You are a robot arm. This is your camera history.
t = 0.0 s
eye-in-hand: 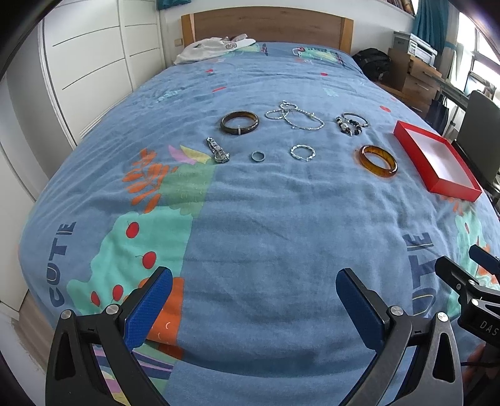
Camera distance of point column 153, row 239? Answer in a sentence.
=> Point column 153, row 239 is at a depth of 20.8 centimeters.
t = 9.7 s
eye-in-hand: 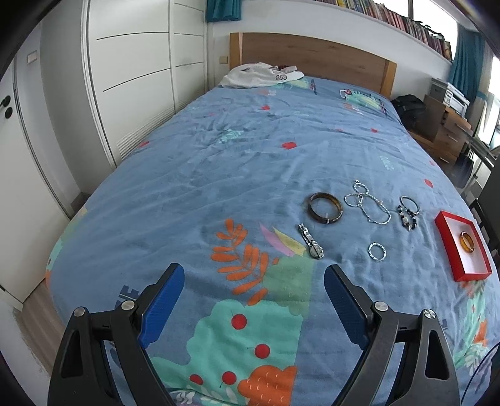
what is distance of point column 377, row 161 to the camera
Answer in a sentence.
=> The distance between the lens and point column 377, row 161 is 52.9 centimeters.
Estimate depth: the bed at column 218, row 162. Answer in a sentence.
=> The picture puts the bed at column 218, row 162 at a depth of 47.0 centimeters.
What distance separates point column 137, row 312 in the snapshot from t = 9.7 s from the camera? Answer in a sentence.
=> The distance between the lens and point column 137, row 312 in the snapshot from t = 9.7 s is 6.4 centimeters.
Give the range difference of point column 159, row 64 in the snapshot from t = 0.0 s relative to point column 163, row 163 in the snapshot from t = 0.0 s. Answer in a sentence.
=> Seen from the camera, point column 159, row 64 in the snapshot from t = 0.0 s lies further off than point column 163, row 163 in the snapshot from t = 0.0 s by about 101.0 centimeters.
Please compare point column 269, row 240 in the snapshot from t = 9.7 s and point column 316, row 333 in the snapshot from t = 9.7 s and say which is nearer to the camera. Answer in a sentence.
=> Weighing point column 269, row 240 in the snapshot from t = 9.7 s against point column 316, row 333 in the snapshot from t = 9.7 s for camera distance, the nearer is point column 316, row 333 in the snapshot from t = 9.7 s.
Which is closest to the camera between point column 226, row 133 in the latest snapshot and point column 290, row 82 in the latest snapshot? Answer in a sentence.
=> Measured from the camera, the closer of point column 226, row 133 in the latest snapshot and point column 290, row 82 in the latest snapshot is point column 226, row 133 in the latest snapshot.
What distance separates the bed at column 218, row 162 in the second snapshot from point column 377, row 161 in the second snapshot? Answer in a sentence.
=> The bed at column 218, row 162 in the second snapshot and point column 377, row 161 in the second snapshot are 50.2 centimeters apart.
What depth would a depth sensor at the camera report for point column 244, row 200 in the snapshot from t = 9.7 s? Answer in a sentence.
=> Along the camera's viewing axis, point column 244, row 200 in the snapshot from t = 9.7 s is 38.2 centimeters out.
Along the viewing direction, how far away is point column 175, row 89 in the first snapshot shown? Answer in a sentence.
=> The range from the camera to point column 175, row 89 in the first snapshot shown is 54.3 centimeters.
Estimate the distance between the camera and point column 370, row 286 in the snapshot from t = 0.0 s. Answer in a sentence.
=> Point column 370, row 286 in the snapshot from t = 0.0 s sits 16.7 centimeters from the camera.
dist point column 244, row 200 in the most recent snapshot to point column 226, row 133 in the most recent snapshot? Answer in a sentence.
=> The distance from point column 244, row 200 in the most recent snapshot to point column 226, row 133 in the most recent snapshot is 32.4 centimeters.
